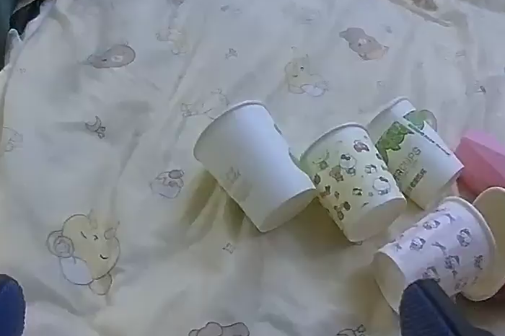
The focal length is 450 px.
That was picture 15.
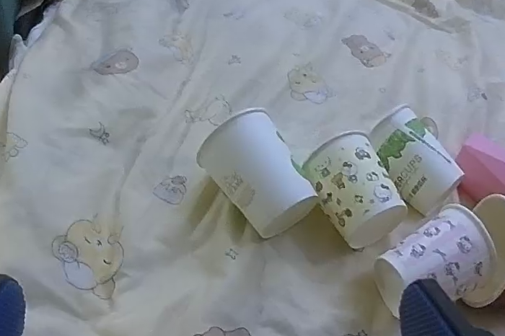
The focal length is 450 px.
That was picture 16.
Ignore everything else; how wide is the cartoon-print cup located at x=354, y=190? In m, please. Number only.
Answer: 0.058
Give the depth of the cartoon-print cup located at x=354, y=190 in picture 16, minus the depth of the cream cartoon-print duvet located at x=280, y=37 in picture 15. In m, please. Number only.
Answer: -0.245
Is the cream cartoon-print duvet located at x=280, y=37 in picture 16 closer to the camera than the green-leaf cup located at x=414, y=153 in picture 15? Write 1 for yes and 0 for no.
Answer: 0
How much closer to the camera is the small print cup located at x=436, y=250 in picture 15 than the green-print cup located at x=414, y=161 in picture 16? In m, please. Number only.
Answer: 0.083
